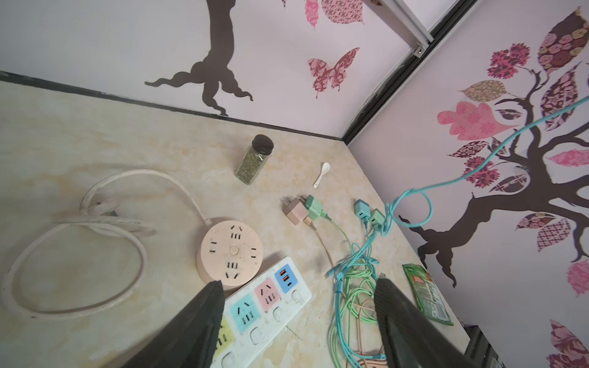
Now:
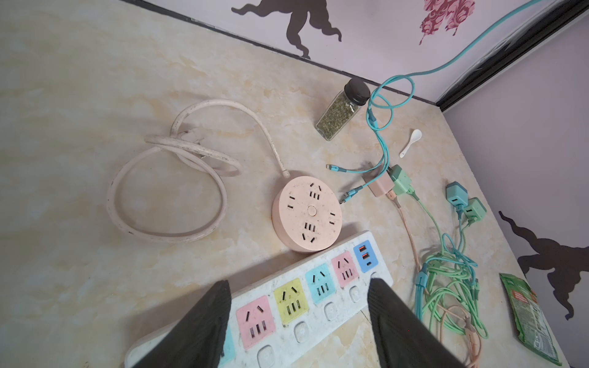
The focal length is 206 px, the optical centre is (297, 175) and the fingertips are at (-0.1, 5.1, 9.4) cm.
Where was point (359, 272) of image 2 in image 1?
[281, 293]
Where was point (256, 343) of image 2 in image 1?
out of view
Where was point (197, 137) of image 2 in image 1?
[111, 206]
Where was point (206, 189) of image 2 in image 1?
[124, 253]
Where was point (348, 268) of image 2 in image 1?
[270, 293]
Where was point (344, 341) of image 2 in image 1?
[275, 361]
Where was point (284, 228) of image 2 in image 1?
[207, 272]
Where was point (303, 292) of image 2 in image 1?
[228, 326]
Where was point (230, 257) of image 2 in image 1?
[153, 314]
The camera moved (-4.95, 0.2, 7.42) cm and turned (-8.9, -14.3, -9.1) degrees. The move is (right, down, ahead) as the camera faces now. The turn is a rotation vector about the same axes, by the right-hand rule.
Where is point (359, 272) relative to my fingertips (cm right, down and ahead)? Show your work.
Match in image 1: (281, 293)
Lens distortion: small
Corrected for the turn = (281, 293) rotated by (8.9, 14.3, 9.1) degrees = (317, 254)
Shift in x = 317 - 359 = -42 px
Pixels from centre = 317 - 297 = 20 px
Depth = (focal length * move right - pixels from centre * move ahead) / shift = (206 * (-4.95) - 20 * 7.42) / (-42) = (-1019.7 - 148.4) / (-42) = -1168.1 / (-42) = 27.8 cm
Right of the camera ≈ 8.4 cm
Down from the camera ≈ 12.3 cm
From the fingertips = (right, down, depth) - fingertips = (8.4, 12.3, 27.8) - (-0.1, 5.1, 9.4) = (8.5, 7.2, 18.4) cm
Between the fingers? no
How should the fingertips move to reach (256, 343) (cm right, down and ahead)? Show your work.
Match in image 1: out of view, so can't triangulate
Estimated depth ≈ 19.9 cm
Right of the camera ≈ -4.1 cm
Down from the camera ≈ 15.3 cm
From the fingertips = (right, down, depth) - fingertips = (-4.1, 15.3, 19.9) - (-0.1, 5.1, 9.4) = (-4.0, 10.2, 10.5) cm
Between the fingers? no
